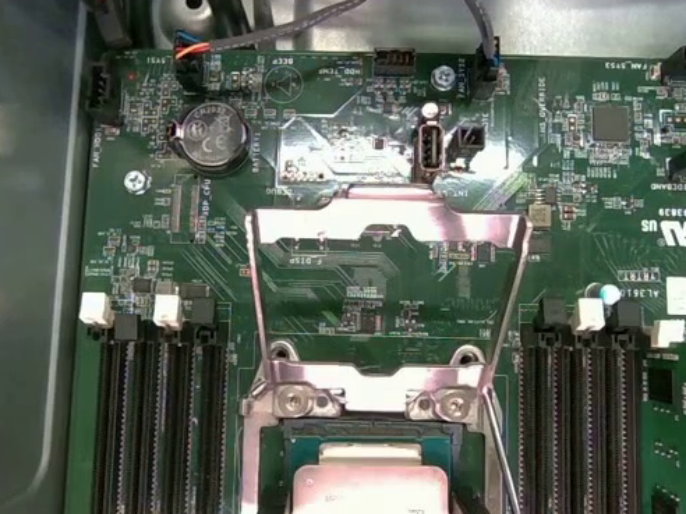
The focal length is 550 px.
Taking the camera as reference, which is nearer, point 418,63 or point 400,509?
point 400,509

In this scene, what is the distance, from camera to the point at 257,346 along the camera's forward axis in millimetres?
164

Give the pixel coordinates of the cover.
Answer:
(313,227)

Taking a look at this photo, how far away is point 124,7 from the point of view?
7.56 inches

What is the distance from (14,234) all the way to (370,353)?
0.101m

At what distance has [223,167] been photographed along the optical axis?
6.62 inches

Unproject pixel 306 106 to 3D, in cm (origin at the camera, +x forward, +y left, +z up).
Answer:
(17.5, 1.2, 4.7)

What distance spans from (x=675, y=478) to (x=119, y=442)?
0.152 m

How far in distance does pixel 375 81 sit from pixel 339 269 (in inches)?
2.39

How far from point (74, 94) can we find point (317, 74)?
0.245 ft

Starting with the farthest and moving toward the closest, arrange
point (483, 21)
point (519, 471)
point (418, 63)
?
point (418, 63) > point (519, 471) > point (483, 21)

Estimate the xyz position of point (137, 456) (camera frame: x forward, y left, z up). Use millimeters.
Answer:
(158, 60, -58)

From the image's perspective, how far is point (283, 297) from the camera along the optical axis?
16.6cm

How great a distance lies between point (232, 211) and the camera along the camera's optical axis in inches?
6.70

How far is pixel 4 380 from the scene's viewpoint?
13.7cm

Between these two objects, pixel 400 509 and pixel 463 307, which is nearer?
pixel 400 509

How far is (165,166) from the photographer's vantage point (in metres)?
0.172

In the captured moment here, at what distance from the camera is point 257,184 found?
0.171 metres
